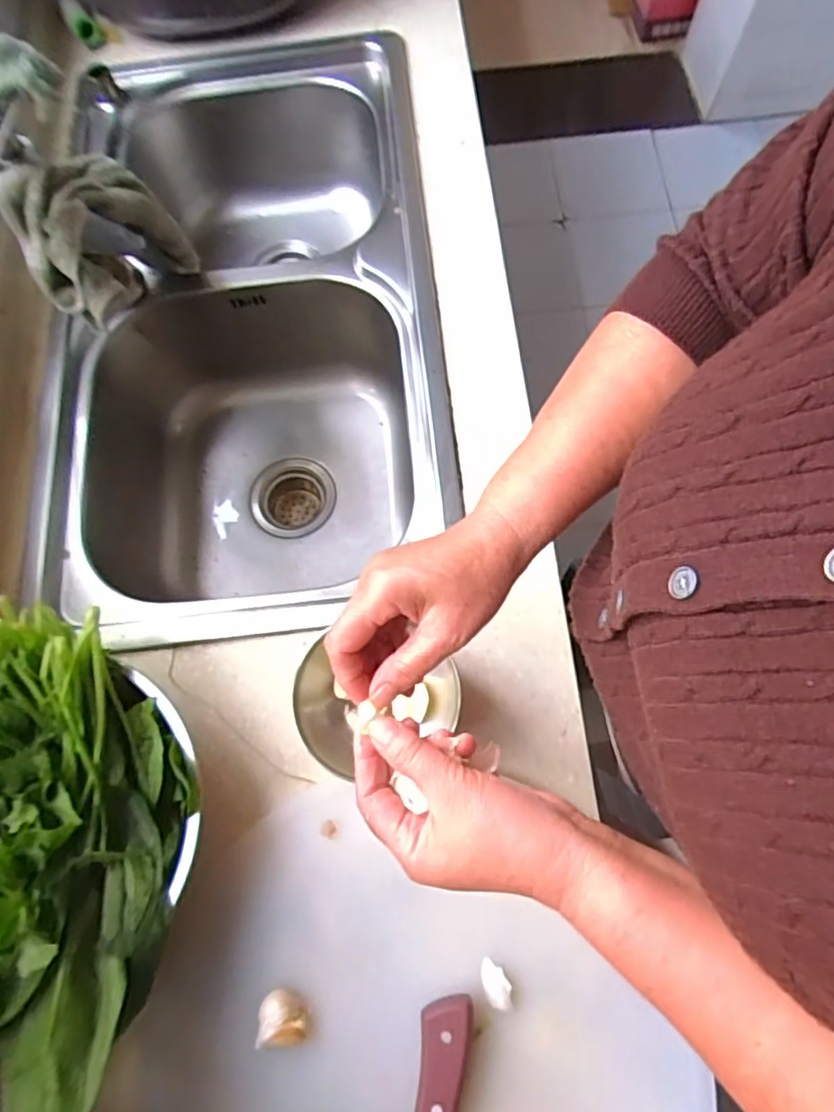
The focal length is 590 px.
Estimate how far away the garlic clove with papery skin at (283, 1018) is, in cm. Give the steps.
Edges: (283, 987), (283, 1047)
Physical size ≈ 4.2 cm
Size in pixels = 1047 - 987 = 60 px
Distance from the camera = focal length * physical size / size in pixels = 590 * 4.2 / 60 = 41.3 cm
